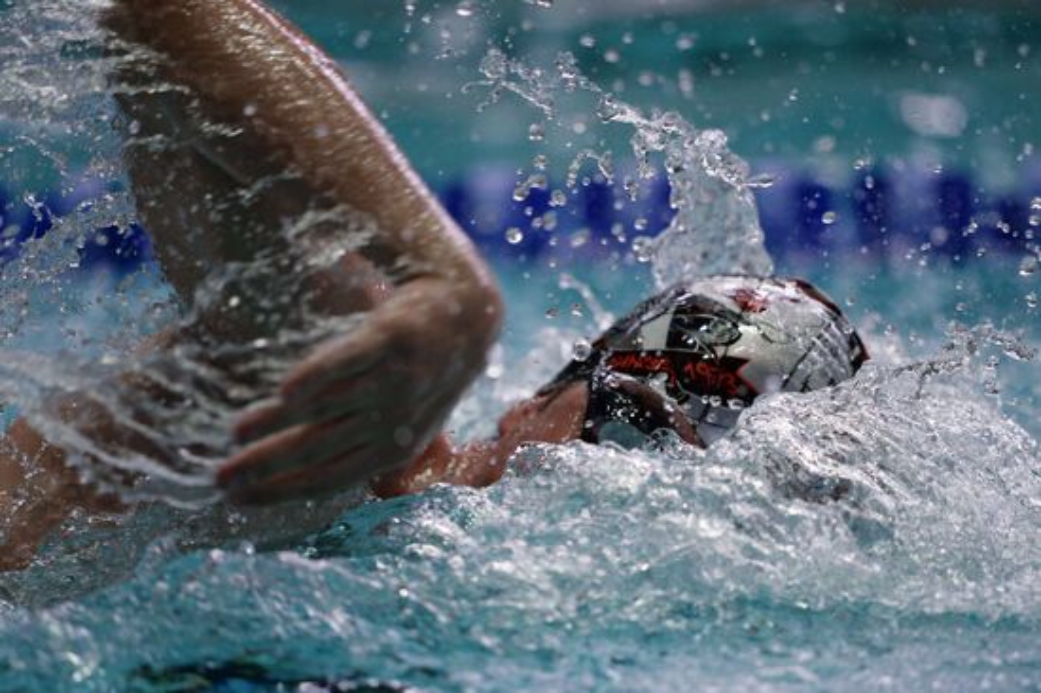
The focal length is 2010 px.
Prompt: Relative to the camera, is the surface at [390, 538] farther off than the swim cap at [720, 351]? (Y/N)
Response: N

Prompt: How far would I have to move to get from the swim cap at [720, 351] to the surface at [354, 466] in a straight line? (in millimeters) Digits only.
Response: 503

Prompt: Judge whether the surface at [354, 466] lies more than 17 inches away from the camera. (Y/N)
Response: Y

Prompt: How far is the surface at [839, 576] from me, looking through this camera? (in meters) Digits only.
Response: 1.187

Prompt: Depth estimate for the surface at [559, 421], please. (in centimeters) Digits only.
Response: 138.2

